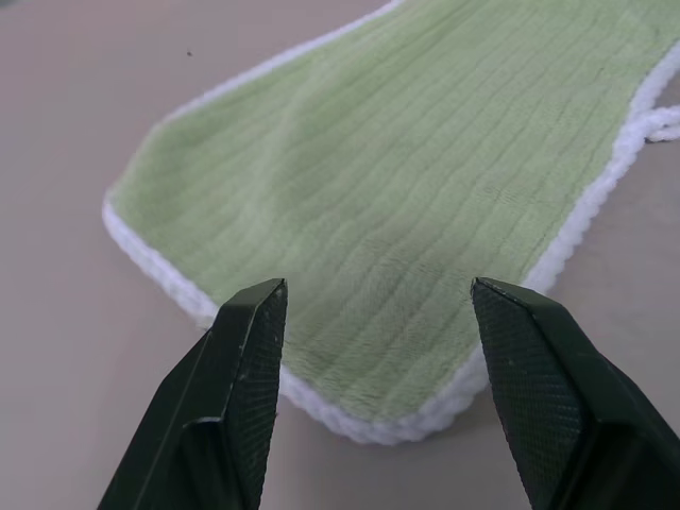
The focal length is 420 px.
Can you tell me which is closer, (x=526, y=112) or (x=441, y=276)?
(x=441, y=276)

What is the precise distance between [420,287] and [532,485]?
0.279 ft

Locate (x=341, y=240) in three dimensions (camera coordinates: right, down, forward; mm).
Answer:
(1, -6, 170)

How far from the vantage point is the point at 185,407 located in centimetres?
6.1

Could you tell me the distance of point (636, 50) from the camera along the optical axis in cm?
22.9

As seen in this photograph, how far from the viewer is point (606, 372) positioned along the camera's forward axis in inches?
2.48

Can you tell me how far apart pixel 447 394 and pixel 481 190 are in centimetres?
9.1

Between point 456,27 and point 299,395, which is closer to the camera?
point 299,395

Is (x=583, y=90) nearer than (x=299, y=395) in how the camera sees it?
No

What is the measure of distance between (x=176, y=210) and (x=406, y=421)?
14.2 centimetres

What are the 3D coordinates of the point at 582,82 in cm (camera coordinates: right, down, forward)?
(12.8, -9.2, 21.9)

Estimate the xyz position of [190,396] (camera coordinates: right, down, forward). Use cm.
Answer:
(-2.2, 2.1, 6.2)

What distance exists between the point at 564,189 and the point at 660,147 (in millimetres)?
57

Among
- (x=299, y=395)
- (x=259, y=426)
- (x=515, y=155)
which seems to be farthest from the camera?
(x=515, y=155)

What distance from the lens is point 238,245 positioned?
0.585 ft

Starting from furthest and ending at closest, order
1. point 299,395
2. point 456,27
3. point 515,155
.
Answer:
point 456,27 > point 515,155 > point 299,395

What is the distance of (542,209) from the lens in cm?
16.9

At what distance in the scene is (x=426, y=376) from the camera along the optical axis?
131 millimetres

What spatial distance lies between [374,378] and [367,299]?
30 millimetres

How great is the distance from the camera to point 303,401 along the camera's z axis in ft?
0.432

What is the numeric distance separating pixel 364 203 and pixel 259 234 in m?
0.047

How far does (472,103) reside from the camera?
8.63 inches

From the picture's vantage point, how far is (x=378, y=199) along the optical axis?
0.182m
